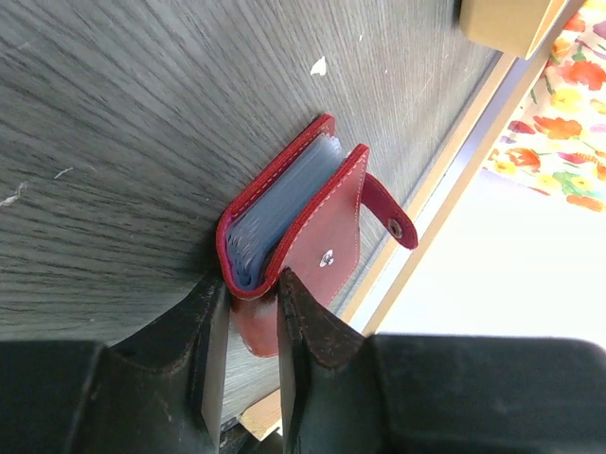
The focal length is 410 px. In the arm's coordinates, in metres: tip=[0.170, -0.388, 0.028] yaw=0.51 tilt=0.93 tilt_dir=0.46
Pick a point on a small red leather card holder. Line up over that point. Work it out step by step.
Small red leather card holder: pixel (316, 250)
Going straight down, the gripper lands at: (222, 261)
Offset right in the picture ≈ 0.022 m
Offset up in the picture ≈ 0.005 m
Picture right, in the arm's axes = (cos(yaw), sin(yaw)) = (cos(0.51), sin(0.51)) = (0.873, 0.488)
Picture up, in the arm's axes = (-sin(yaw), cos(yaw)) = (-0.488, 0.873)
Move = offset right × picture right + offset up × picture up = 0.022 × (0.873, 0.488) + 0.005 × (-0.488, 0.873) = (0.017, 0.015) m
Target = tip + move = (0.170, -0.388) + (0.017, 0.015) = (0.187, -0.373) m
Length of the move = √(0.017² + 0.015²) = 0.023 m
Already lined up (within 0.02 m)? 0.023 ≥ 0.02, so no
